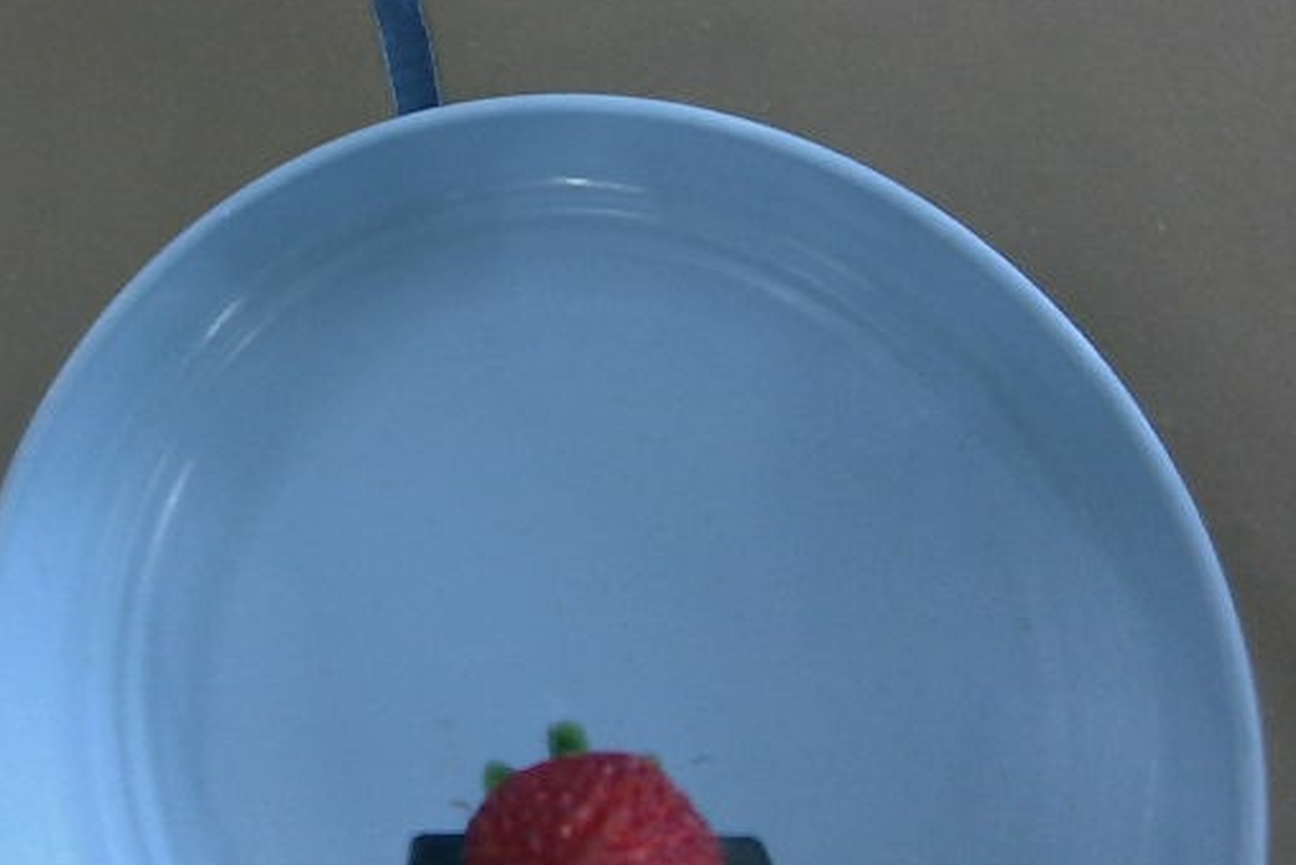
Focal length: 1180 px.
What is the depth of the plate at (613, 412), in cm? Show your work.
True size ≈ 19.5 cm
Opposite edges: (3, 489), (1185, 489)
Size in pixels = 1185 − 3 = 1182 px
Distance from the camera = focal length × true size / size in pixels = 1180 × 19.5 / 1182 = 19.5 cm
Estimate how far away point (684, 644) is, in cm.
19.9
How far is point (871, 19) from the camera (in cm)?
21.1
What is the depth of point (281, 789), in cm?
21.3
